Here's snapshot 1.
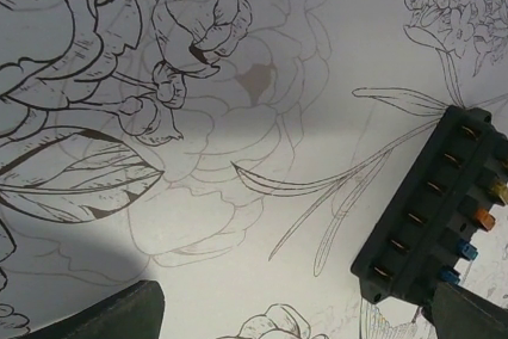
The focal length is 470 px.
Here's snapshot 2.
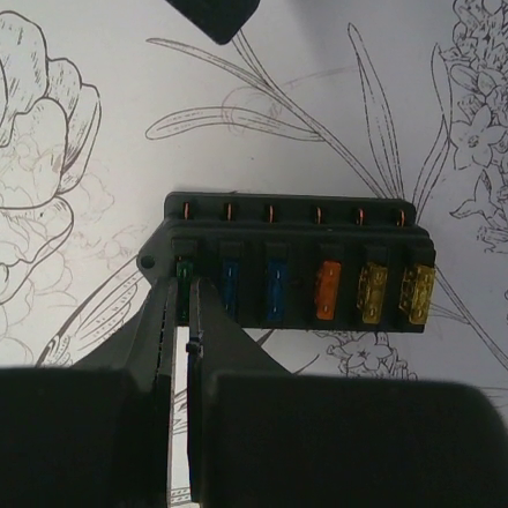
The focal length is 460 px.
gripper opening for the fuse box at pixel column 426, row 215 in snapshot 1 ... 0.044 m
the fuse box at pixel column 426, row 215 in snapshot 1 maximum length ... 0.090 m
